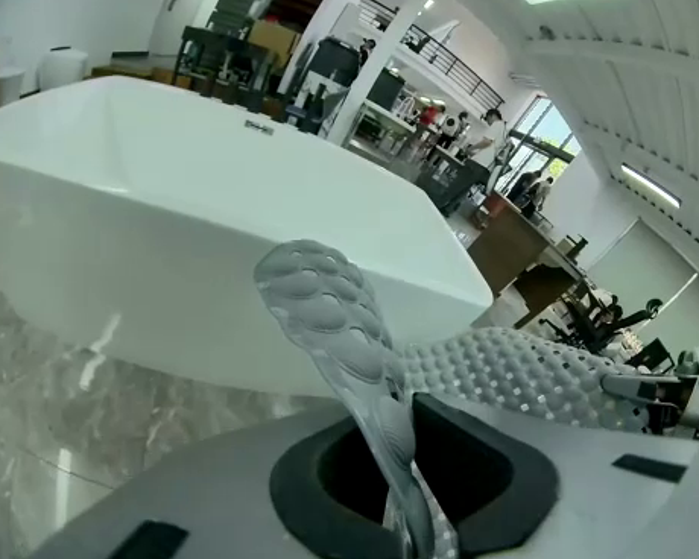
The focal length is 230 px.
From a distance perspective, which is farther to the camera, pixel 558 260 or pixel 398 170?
pixel 398 170

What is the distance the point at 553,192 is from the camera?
3950 mm

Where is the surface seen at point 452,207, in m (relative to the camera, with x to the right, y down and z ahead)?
(1.424, -1.051, 2.952)

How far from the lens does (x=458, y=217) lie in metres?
3.499

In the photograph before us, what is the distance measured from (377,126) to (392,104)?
14.98 inches

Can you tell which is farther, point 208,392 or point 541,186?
point 541,186

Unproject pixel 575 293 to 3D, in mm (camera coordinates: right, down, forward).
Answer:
(3560, 236, 2551)

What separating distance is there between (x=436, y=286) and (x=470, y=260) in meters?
0.271

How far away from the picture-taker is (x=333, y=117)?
2327 millimetres

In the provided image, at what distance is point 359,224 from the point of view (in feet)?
1.540

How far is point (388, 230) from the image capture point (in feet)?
1.665

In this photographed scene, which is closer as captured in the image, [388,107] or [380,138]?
[388,107]

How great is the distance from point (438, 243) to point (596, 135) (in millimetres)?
4709

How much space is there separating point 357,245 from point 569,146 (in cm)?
717.2

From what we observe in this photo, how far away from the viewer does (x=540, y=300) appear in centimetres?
148.4

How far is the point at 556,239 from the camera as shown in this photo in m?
3.842

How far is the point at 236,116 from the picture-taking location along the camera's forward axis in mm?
695
